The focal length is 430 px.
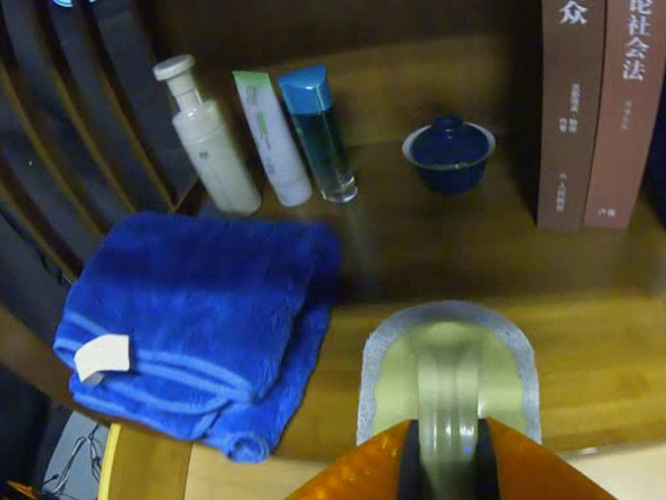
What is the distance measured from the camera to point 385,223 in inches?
13.63

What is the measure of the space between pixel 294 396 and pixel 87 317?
149 mm

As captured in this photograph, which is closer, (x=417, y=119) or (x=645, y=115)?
(x=645, y=115)

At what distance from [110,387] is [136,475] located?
10.7cm

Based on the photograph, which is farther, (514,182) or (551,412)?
(514,182)

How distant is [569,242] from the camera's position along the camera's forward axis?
279 mm

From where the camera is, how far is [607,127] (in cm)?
21.5

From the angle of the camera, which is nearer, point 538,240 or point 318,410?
point 318,410

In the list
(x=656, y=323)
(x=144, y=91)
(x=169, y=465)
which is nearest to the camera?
(x=656, y=323)

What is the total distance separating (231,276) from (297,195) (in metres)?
0.15

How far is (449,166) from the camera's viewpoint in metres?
0.31

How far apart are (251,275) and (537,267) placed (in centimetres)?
18.9

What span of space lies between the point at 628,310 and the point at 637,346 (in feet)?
0.10

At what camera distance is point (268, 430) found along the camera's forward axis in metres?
0.22

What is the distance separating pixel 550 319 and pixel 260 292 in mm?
177

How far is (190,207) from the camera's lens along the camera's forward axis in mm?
429

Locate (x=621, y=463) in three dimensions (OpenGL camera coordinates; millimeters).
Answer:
(206, -193, -236)

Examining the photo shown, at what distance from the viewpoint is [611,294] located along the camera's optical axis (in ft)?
0.77

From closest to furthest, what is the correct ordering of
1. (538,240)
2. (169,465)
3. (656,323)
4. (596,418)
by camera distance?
(596,418) → (656,323) → (538,240) → (169,465)

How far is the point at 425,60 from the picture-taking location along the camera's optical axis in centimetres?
35.5

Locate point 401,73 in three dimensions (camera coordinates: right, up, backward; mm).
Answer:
(55, 189, -371)

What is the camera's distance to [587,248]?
0.27m

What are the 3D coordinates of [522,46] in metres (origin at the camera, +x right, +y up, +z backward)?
(0.157, 0.213, -0.321)
